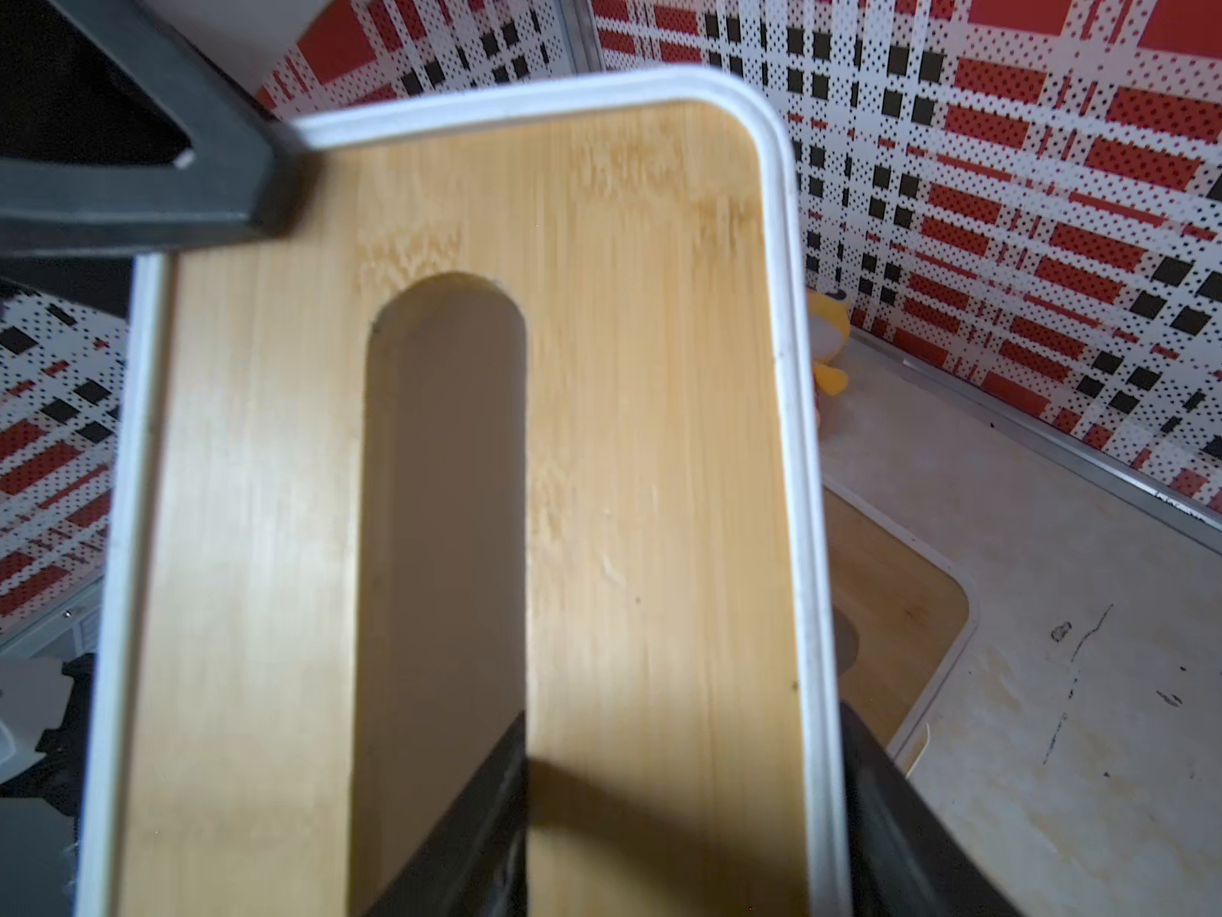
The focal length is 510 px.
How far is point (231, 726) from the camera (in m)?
0.086
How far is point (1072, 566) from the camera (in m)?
0.458
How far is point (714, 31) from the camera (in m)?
0.563
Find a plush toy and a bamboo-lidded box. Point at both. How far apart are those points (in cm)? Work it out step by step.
Plush toy: pixel (832, 326), depth ≈ 55.5 cm
Bamboo-lidded box: pixel (328, 513), depth ≈ 9.0 cm
Offset in the image plane ≈ 27.0 cm
Depth offset = 55.5 - 9.0 = 46.5 cm
Distance = √(offset in the image plane² + depth offset²) = √(27.0² + 46.5²) = 53.8 cm
